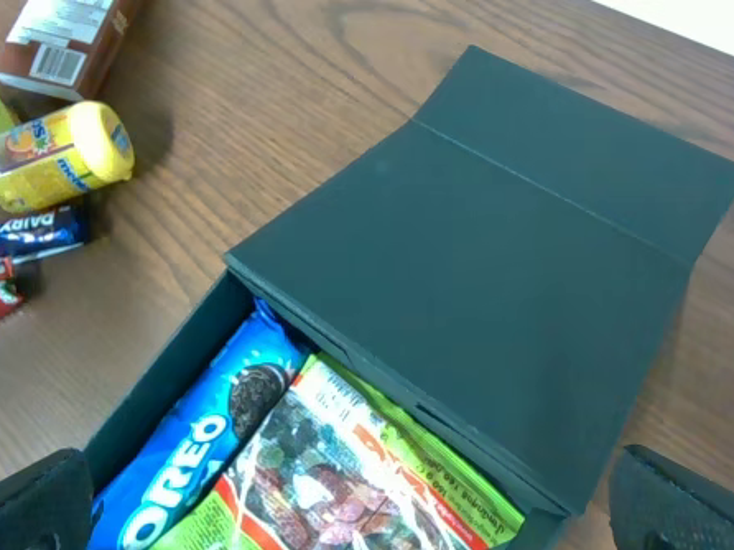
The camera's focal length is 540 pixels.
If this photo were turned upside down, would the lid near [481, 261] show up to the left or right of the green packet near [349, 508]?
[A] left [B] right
[A]
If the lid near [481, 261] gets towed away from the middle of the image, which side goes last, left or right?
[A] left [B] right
[A]
